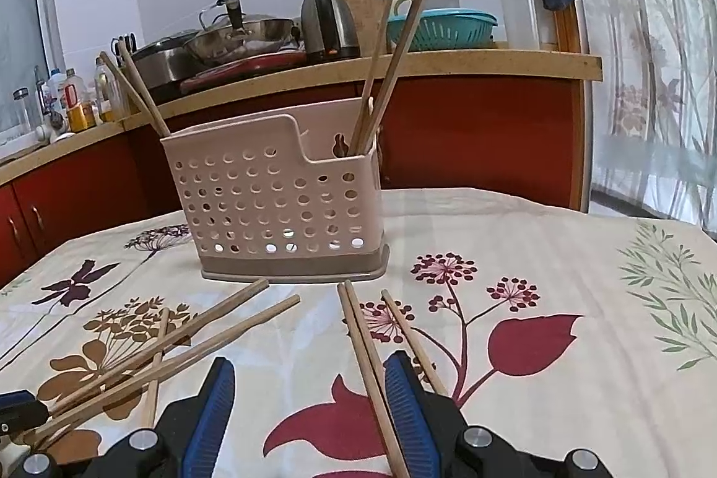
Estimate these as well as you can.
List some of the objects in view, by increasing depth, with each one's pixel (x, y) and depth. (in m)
1. wooden chopstick: [82, 412]; 0.223 m
2. wooden chopstick: [148, 403]; 0.230 m
3. wooden chopstick: [114, 372]; 0.264 m
4. pink plastic basket: [267, 194]; 0.302 m
5. teal plastic basket: [444, 28]; 0.689 m

